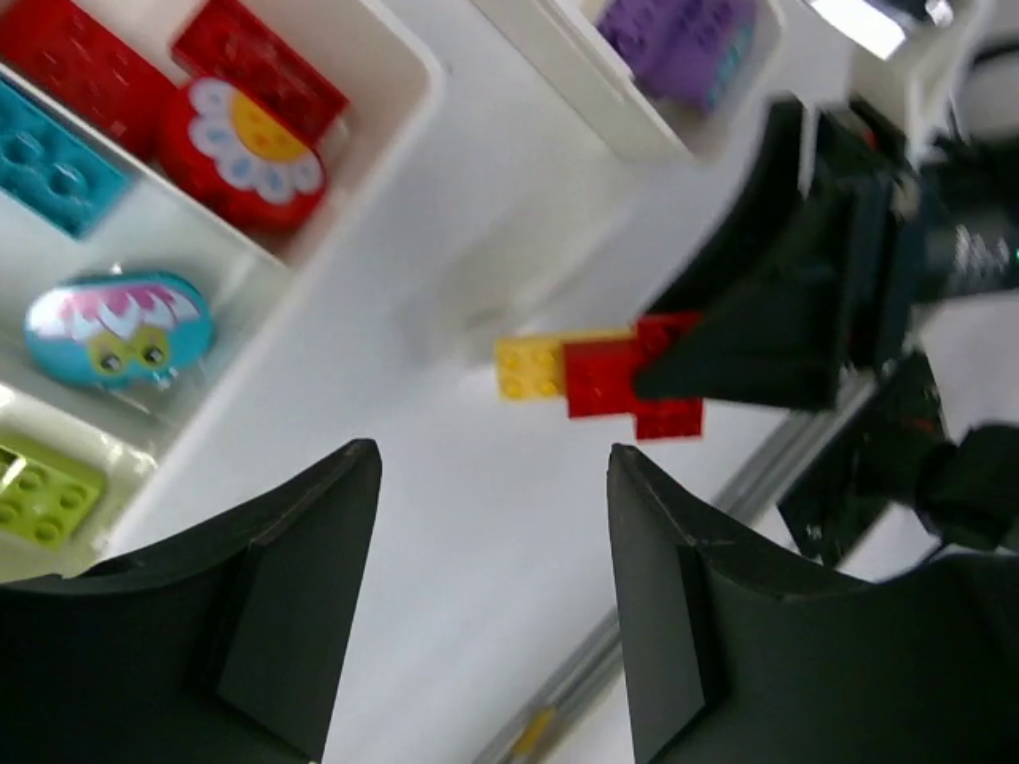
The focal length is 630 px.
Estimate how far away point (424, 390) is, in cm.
34.3
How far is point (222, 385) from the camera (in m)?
0.210
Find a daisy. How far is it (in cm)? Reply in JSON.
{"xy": [257, 144], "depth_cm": 24.1}
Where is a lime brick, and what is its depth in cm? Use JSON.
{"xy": [40, 486], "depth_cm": 25.0}
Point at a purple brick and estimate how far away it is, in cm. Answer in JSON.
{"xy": [677, 32], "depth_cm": 31.3}
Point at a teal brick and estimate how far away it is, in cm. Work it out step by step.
Location: (48, 159)
Endpoints: (17, 198), (67, 130)
Span in the image = sqrt((67 - 17)**2 + (198 - 130)**2) = 84 px
Real span ~ 3.1 cm
Depth = focal length * real span / span in the image = 630 * 3.1 / 84 = 23.2 cm
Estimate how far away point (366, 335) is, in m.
0.323
